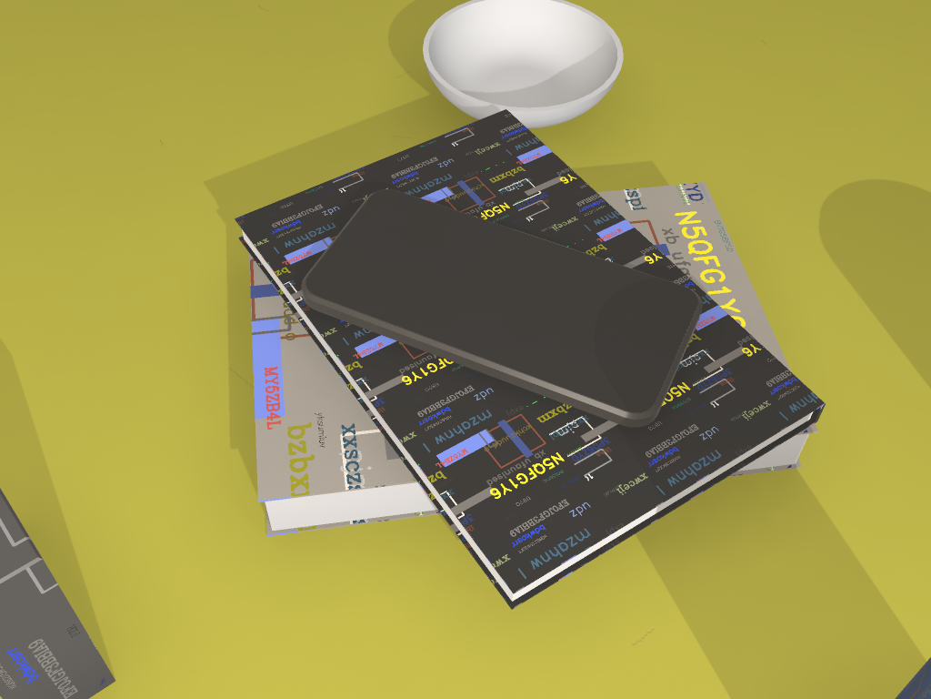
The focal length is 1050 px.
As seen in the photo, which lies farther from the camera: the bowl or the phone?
The bowl.
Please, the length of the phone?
0.148m.
